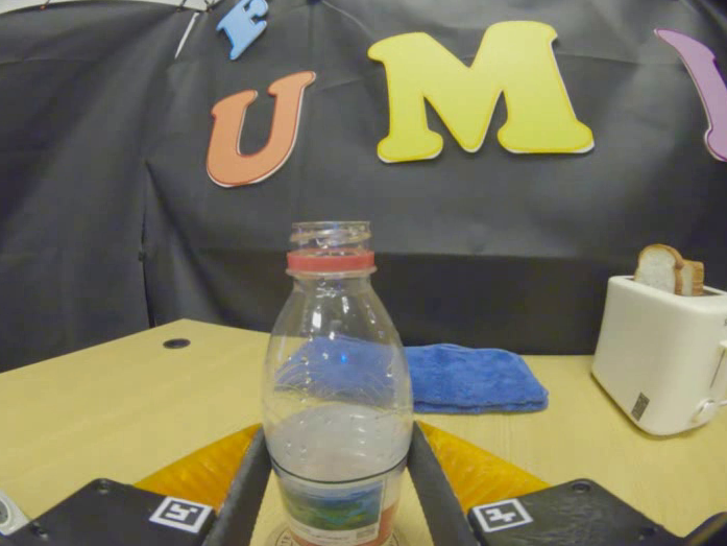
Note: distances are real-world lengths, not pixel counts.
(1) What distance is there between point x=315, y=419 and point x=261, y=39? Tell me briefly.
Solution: The distance from point x=315, y=419 to point x=261, y=39 is 109.6 centimetres.
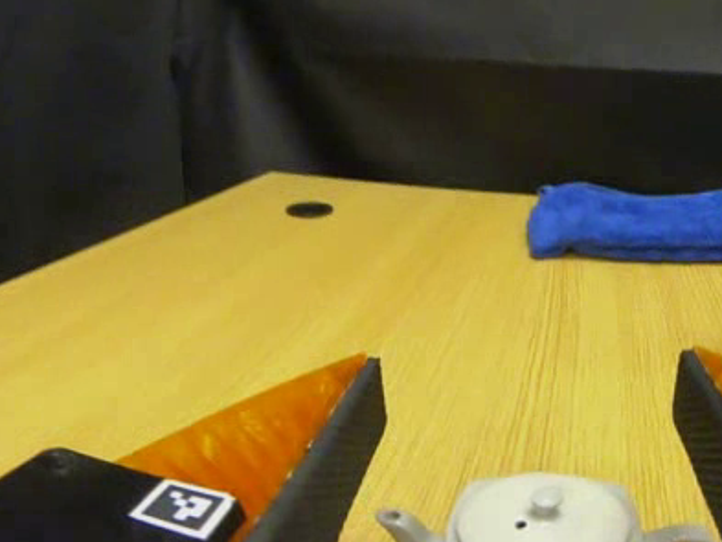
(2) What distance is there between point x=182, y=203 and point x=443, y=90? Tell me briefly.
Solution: The distance from point x=182, y=203 to point x=443, y=90 is 51.8 centimetres.
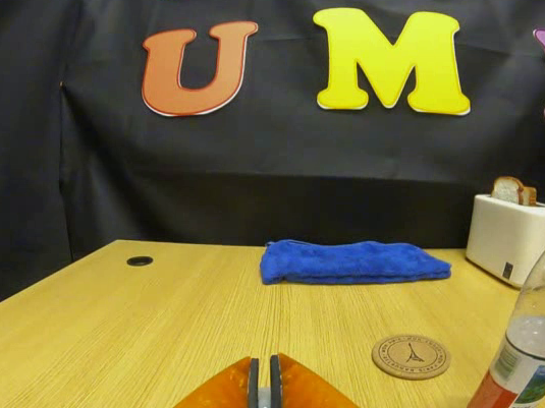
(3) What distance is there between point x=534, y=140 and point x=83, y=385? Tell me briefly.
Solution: The distance from point x=534, y=140 to point x=83, y=385 is 96.3 centimetres.
